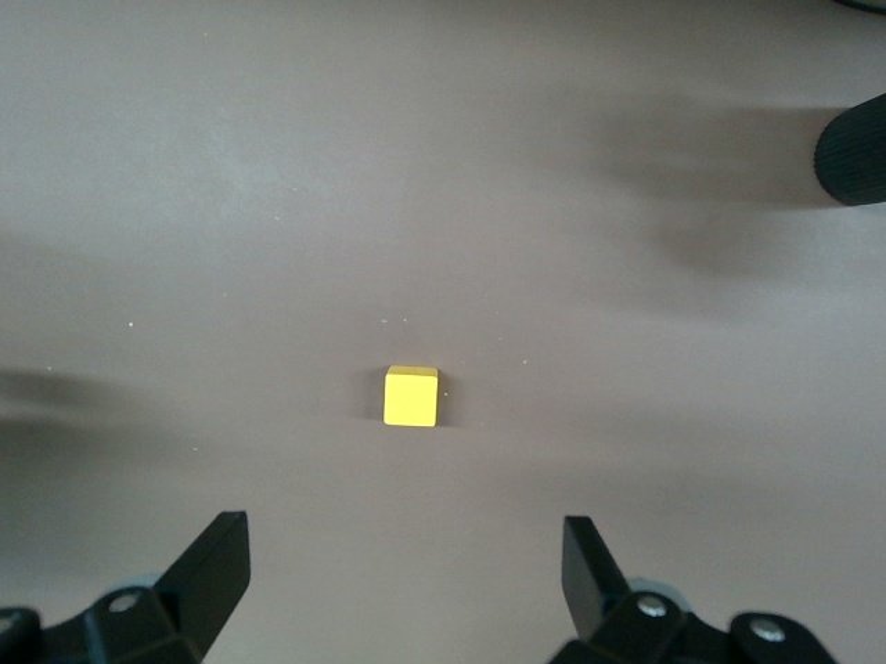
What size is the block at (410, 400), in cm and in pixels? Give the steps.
Physical size ≈ 5.8 cm
Opposite edges: (410, 426), (412, 367)
Size in the image = √((412 - 410)² + (426 - 367)²) = 59 px
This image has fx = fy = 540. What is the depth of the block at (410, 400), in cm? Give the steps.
Distance = focal length · physical size / size in the image = 540 · 5.8 / 59 = 53.1 cm
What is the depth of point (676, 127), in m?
0.53
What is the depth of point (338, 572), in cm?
59.0
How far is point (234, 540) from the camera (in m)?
0.14
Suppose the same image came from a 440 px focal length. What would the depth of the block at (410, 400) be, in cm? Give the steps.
Distance = focal length · physical size / size in the image = 440 · 5.8 / 59 = 43.3 cm
